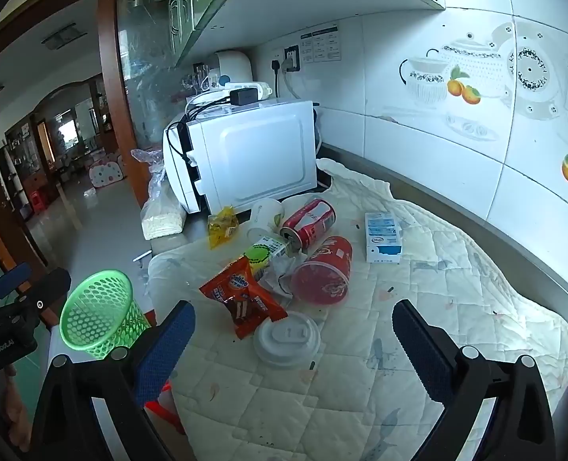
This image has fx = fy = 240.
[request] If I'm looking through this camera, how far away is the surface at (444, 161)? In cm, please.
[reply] 35.6
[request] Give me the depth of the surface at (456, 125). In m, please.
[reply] 0.303
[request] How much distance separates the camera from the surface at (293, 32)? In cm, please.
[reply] 56.1
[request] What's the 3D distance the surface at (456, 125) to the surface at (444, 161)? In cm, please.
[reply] 7.5
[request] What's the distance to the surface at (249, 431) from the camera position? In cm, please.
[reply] 21.4
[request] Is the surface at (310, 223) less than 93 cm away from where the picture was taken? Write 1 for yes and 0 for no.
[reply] 1
